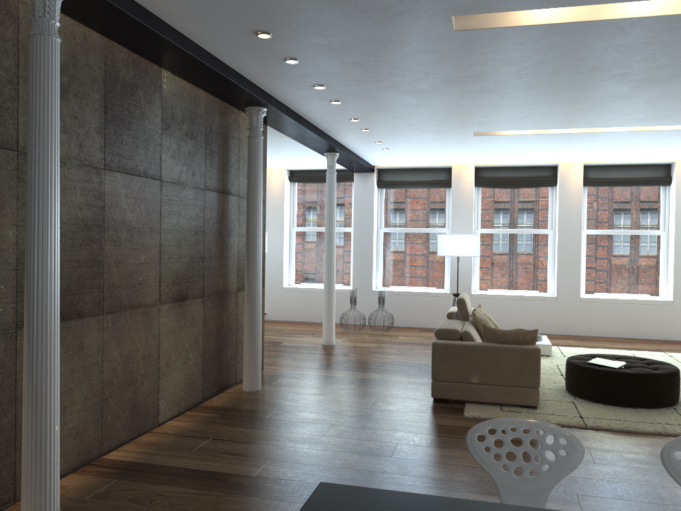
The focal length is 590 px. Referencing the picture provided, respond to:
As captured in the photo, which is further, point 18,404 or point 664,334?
point 664,334

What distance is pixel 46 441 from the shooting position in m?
3.18

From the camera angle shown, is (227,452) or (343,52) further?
(343,52)

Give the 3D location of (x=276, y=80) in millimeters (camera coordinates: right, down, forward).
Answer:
(-577, -1593, 5360)

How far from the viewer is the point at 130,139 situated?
436 cm

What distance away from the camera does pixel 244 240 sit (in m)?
6.40

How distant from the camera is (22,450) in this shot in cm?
320

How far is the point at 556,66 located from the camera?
4817 mm

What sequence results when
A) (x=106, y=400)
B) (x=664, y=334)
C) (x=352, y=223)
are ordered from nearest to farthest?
(x=106, y=400) < (x=664, y=334) < (x=352, y=223)

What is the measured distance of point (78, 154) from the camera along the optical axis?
150 inches

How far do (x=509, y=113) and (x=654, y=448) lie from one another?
3.69 meters

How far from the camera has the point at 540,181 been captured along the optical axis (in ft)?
34.7

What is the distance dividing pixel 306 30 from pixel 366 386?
3730 mm

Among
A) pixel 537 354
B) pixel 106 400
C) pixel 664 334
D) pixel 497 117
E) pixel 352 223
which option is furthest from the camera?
pixel 352 223

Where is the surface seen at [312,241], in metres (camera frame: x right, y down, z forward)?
(-0.55, -0.29, 11.78)

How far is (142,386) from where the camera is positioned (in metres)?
4.58

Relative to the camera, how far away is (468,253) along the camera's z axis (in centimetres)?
954

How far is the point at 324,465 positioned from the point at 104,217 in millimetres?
2281

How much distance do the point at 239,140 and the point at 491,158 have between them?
511 cm

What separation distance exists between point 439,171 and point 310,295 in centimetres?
340

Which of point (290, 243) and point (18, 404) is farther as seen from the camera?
point (290, 243)

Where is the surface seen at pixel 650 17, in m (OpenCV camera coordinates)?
(1.99, -1.53, 3.78)

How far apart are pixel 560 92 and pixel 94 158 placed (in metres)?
4.20
